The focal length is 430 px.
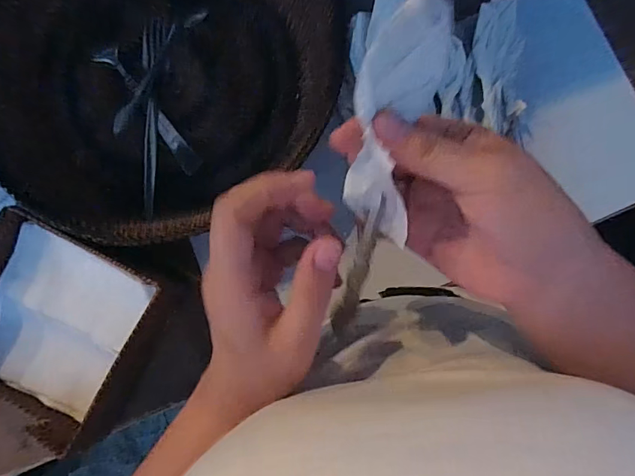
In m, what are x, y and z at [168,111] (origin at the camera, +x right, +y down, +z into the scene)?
(-0.138, -0.117, 0.409)

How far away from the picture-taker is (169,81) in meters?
0.415

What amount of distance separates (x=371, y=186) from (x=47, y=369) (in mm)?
350

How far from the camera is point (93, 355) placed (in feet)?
1.231

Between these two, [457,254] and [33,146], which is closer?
[457,254]

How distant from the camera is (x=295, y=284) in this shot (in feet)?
0.670

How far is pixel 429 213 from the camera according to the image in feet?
0.757

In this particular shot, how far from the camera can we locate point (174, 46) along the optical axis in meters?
0.419

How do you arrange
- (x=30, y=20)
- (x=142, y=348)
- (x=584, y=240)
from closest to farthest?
(x=584, y=240)
(x=142, y=348)
(x=30, y=20)

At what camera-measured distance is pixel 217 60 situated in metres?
0.413

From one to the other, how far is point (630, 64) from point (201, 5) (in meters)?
0.429

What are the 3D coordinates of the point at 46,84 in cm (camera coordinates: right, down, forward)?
(-25.1, -14.2, 41.2)

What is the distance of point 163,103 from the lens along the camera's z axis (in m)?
0.411

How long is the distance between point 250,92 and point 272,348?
0.274 meters

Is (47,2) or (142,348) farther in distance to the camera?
(47,2)

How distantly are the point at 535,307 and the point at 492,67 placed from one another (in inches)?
10.57

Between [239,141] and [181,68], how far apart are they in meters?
0.093

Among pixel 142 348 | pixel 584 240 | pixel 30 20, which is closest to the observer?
pixel 584 240

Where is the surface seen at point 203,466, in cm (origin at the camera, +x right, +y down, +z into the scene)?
(-5.1, 10.3, 19.6)

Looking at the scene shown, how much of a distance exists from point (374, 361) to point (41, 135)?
14.00 inches

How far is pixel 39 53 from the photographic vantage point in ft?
1.349

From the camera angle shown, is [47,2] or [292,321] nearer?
[292,321]

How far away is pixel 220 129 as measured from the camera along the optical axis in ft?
1.319
